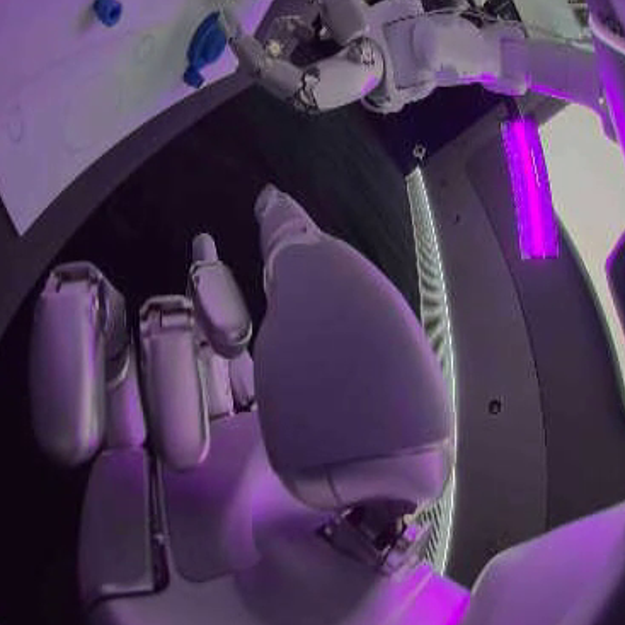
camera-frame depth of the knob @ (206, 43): 6 inches.
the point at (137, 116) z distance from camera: 6 inches.
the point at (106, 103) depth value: 4 inches.
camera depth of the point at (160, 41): 4 inches.
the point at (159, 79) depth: 6 inches.
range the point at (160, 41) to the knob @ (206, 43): 3 inches.
